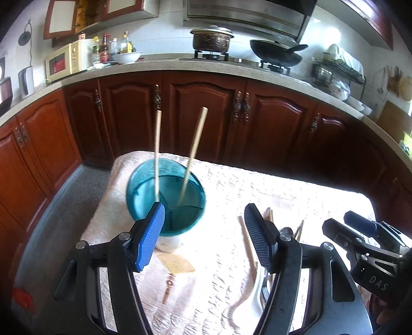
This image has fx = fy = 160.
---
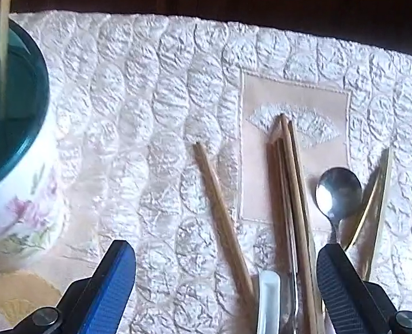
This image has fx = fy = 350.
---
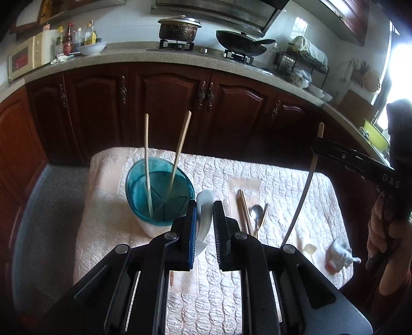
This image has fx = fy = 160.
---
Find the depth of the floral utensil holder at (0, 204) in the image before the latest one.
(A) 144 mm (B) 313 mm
(A) 144 mm
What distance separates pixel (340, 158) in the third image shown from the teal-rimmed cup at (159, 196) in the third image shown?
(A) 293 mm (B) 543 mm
(A) 293 mm
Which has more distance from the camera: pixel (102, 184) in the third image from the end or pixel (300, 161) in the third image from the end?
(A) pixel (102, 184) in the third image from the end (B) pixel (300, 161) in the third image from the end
(A) pixel (102, 184) in the third image from the end
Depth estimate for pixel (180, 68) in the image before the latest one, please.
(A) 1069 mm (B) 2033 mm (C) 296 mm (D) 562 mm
(C) 296 mm
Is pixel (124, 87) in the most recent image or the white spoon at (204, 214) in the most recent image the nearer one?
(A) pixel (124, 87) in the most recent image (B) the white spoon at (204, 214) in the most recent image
(B) the white spoon at (204, 214) in the most recent image
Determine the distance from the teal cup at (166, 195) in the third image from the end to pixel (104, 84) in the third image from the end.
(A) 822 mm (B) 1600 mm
(A) 822 mm
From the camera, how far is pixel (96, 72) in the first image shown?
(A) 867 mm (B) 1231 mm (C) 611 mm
(C) 611 mm
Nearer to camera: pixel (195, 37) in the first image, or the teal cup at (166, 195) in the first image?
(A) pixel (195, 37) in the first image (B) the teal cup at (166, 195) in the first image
(B) the teal cup at (166, 195) in the first image
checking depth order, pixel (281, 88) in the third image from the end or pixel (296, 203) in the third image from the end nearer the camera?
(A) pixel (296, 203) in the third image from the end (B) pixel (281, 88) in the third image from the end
(A) pixel (296, 203) in the third image from the end
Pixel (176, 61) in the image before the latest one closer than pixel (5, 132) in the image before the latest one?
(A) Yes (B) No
(B) No
